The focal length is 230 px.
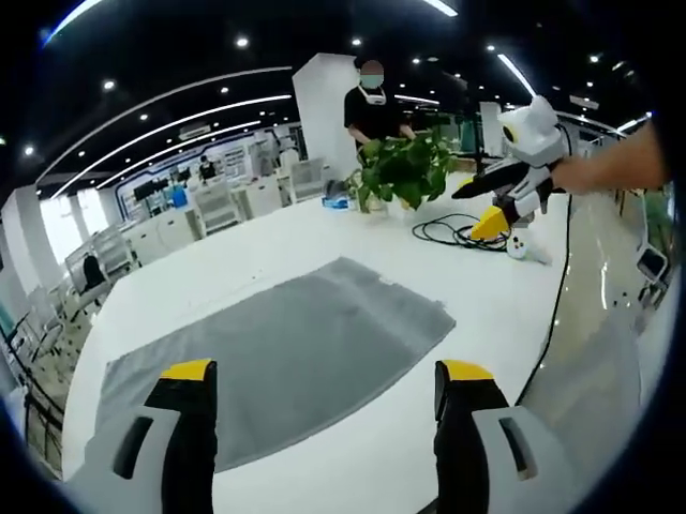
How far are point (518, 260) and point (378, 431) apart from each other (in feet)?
1.673

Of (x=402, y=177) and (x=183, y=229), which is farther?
(x=183, y=229)

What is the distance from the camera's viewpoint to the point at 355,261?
566 mm

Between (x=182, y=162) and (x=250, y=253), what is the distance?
6.229 meters

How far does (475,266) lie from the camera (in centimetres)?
46.0

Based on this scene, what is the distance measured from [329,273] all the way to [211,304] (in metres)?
0.303

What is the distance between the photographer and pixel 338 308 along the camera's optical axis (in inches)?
16.66

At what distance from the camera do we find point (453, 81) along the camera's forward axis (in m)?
1.255

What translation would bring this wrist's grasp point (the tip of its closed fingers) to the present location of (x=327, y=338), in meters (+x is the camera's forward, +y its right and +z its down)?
(0.235, -0.010, 0.079)

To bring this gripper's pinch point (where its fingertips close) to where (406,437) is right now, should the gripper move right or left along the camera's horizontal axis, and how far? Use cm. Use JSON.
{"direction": "right", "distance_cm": 8.6}

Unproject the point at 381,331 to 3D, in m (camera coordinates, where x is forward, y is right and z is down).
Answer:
(0.356, 0.076, 0.117)

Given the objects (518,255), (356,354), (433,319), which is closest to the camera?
(356,354)

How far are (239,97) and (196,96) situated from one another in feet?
3.708

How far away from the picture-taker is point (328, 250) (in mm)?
648

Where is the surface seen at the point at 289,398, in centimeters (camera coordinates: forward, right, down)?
(26.6, -6.2, 19.0)

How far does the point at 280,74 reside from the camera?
10.649 feet

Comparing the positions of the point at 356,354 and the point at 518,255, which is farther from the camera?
the point at 518,255

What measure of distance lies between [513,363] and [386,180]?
61.5 cm

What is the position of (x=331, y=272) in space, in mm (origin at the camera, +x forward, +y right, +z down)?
(540, -7, 29)

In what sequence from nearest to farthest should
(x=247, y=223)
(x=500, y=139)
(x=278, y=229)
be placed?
(x=278, y=229)
(x=247, y=223)
(x=500, y=139)

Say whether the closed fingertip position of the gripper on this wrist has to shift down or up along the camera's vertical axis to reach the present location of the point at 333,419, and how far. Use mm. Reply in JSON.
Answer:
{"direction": "down", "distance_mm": 147}

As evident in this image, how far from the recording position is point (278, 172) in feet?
9.717

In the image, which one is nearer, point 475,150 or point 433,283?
point 433,283

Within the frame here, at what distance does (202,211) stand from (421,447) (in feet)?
9.376

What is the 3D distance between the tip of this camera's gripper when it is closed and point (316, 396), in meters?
0.196

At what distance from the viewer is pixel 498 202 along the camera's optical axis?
0.670 feet

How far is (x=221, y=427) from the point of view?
221mm
